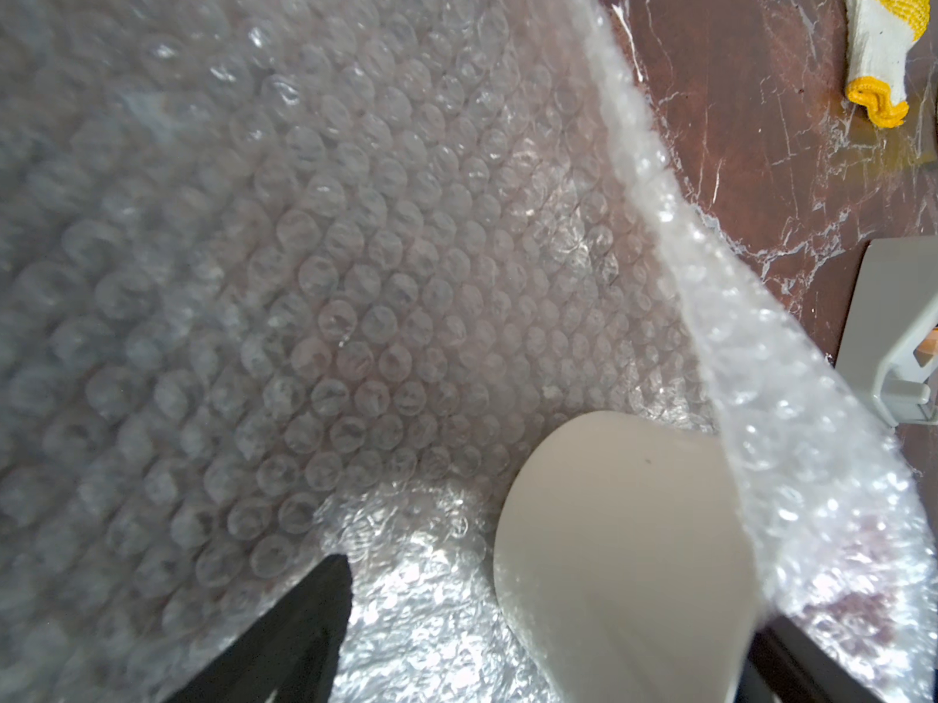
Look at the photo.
### Find the gripper displacement, left-right and up-down in the camera view, that aligns it with the bubble wrap at pixel (338, 242).
About 4.9 cm left and 6.4 cm up.

### Going 3 cm along the direction the fingers point: short of the bubble wrap at pixel (338, 242) still?
yes

